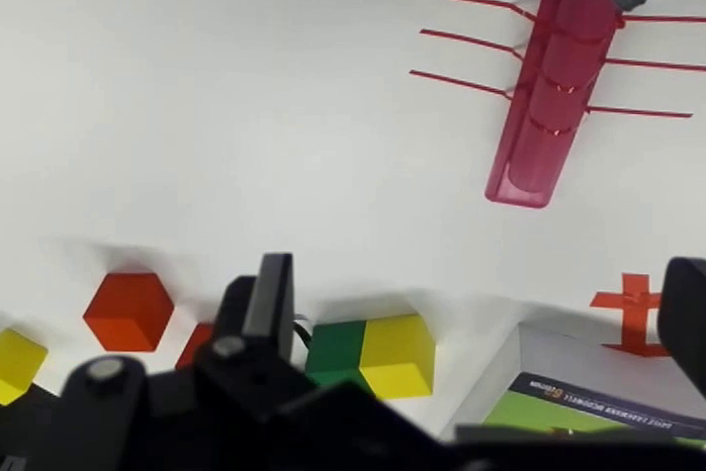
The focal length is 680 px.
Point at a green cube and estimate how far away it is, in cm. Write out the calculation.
Pixel: (332, 341)
Edge pixels: (307, 361), (360, 356)
Span in the image = √((360 − 307)² + (361 − 356)²) = 53 px
Real span ≈ 4.7 cm
Distance from the camera = focal length × real span / span in the image = 680 × 4.7 / 53 = 60.3 cm
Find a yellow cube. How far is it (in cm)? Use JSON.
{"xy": [2, 374], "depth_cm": 66.1}
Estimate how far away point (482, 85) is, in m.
0.412
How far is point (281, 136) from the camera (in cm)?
46.3
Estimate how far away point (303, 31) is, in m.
0.406
